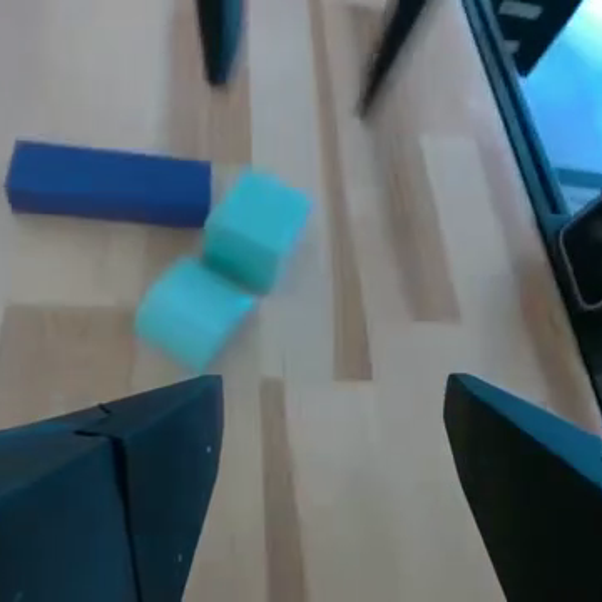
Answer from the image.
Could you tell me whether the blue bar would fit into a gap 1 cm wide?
nope
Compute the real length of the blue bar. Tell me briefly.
Roughly 7.7 cm.
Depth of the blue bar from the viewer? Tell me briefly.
Roughly 21.5 cm.
